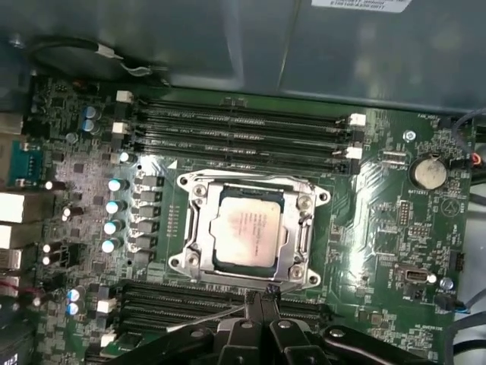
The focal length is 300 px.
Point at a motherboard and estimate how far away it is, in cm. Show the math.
Position in the image: (198, 197)
Edge pixels: (43, 220), (462, 253)
Apparent span = sqrt((462 - 43)^2 + (253 - 220)^2) = 420 px
True span: about 28.6 cm
Distance from the camera = focal length * true span / apparent span = 300 * 28.6 / 420 = 20.4 cm
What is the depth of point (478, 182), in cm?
20.9
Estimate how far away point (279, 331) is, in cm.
10.4
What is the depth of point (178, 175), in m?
0.206
